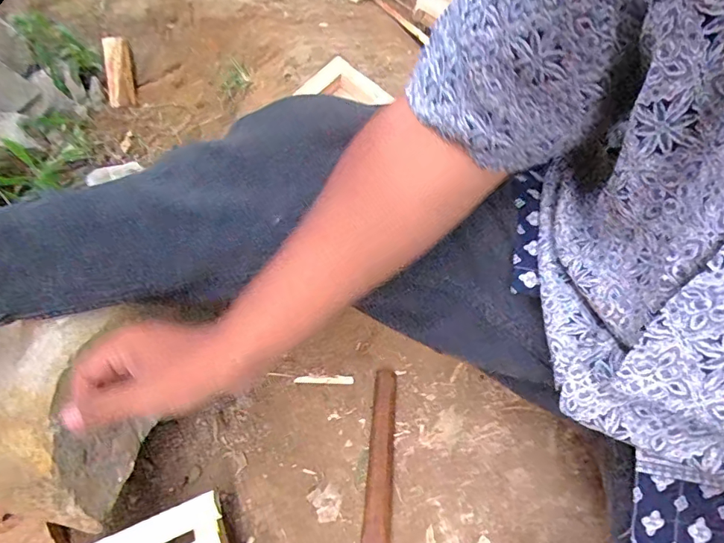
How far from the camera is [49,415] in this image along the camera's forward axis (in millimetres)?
429

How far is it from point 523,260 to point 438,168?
9.4 centimetres

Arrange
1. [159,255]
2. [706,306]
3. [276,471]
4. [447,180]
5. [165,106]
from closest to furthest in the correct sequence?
[706,306]
[447,180]
[159,255]
[276,471]
[165,106]

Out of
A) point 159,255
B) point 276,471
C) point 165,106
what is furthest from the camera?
point 165,106

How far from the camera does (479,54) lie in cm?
27.2

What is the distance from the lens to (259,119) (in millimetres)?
432

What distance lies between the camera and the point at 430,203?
342mm

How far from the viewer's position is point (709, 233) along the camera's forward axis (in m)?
0.204

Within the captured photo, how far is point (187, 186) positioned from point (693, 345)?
0.398 m

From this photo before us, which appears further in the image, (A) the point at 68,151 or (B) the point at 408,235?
(A) the point at 68,151

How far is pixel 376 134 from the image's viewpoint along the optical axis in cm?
32.8

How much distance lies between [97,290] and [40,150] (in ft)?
1.757

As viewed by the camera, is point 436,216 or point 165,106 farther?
point 165,106

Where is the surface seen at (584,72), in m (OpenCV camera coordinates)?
(0.118, -0.105, 0.254)

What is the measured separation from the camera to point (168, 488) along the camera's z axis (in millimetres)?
546

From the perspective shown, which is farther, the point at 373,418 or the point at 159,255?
the point at 373,418

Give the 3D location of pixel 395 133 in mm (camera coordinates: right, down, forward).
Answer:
(23, -92, 322)

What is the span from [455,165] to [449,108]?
4.4 cm

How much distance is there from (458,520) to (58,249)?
1.624 ft

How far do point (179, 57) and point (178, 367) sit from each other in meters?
0.875

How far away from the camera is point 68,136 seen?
86.1 centimetres

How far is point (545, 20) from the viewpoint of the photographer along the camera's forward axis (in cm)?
24.2

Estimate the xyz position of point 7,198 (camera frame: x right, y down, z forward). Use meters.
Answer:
(-0.519, -0.106, 0.704)
